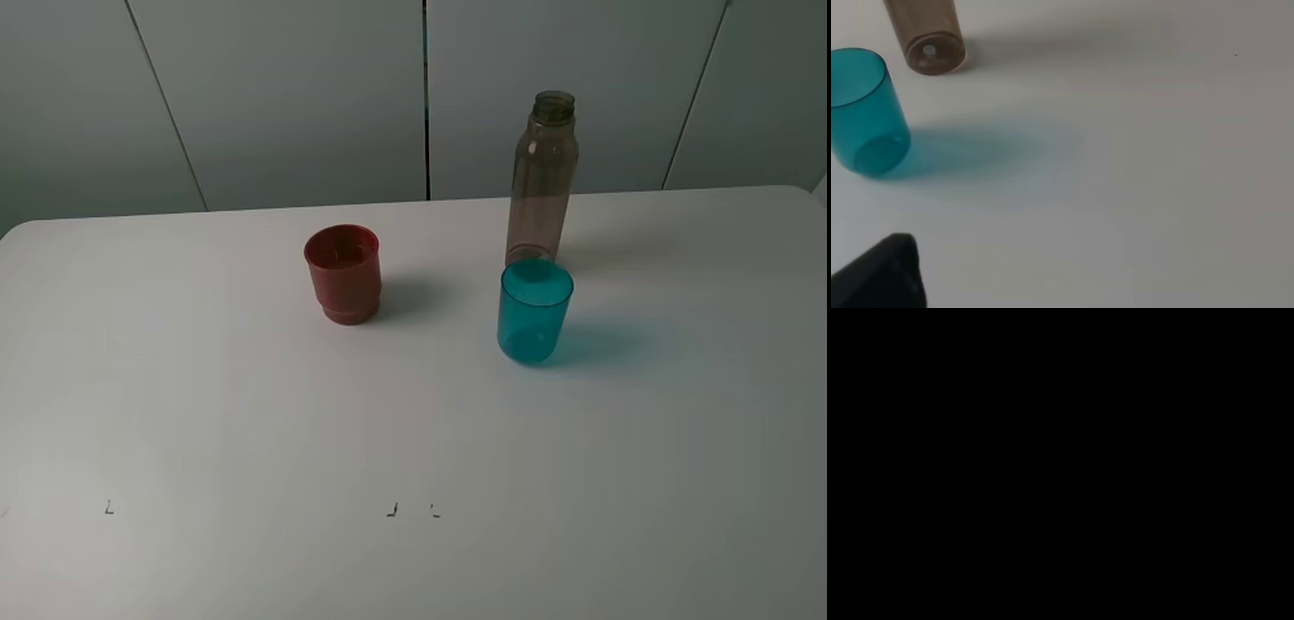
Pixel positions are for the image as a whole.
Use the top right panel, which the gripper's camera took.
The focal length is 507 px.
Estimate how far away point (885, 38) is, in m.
0.55
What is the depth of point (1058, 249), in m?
0.40
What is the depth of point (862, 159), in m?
0.42
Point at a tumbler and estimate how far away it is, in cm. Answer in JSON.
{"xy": [864, 112], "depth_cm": 38.8}
